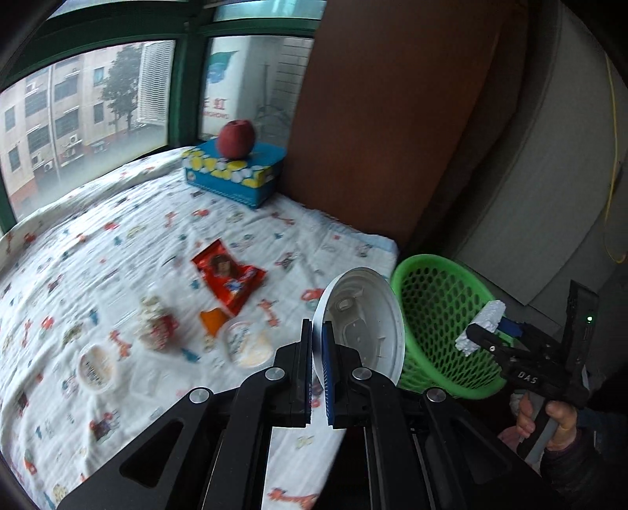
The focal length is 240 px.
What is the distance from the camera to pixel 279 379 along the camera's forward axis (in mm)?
76

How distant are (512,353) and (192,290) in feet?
1.318

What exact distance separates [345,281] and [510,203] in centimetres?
64.9

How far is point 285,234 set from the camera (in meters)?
0.451

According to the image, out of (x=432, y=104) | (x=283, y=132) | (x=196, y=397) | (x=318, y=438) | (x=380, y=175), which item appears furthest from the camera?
(x=283, y=132)

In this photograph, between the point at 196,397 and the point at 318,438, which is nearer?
the point at 196,397

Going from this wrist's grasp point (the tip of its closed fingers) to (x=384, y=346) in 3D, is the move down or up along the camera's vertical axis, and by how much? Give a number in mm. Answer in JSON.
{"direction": "down", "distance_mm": 22}

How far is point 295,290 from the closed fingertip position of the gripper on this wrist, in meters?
0.232

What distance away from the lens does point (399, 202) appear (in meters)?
0.429

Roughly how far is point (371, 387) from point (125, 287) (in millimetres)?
382

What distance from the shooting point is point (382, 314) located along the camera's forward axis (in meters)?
0.169

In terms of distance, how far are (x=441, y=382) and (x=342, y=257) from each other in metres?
0.266

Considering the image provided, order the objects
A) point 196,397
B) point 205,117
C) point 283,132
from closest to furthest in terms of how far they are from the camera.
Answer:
point 196,397 < point 205,117 < point 283,132

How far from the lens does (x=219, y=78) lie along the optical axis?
702mm

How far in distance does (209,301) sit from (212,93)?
3.042ft

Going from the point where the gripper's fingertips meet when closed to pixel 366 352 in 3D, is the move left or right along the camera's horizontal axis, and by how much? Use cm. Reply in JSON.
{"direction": "right", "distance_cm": 3.6}

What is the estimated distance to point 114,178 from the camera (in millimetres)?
442

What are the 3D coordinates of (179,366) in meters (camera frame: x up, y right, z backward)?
(-0.121, -0.164, -0.244)

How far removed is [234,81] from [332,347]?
1025mm

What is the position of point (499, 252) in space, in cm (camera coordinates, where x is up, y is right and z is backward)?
(4.6, 57.1, -58.2)

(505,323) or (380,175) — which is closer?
(505,323)

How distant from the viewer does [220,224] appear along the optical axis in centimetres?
43.3

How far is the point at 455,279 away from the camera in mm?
427

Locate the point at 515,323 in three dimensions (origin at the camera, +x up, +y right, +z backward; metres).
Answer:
(-0.072, 0.258, -0.221)

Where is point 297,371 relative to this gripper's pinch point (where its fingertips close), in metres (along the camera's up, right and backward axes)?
(-0.004, -0.006, 0.047)

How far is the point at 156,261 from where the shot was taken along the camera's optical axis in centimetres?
34.0

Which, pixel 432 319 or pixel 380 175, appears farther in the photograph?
pixel 432 319
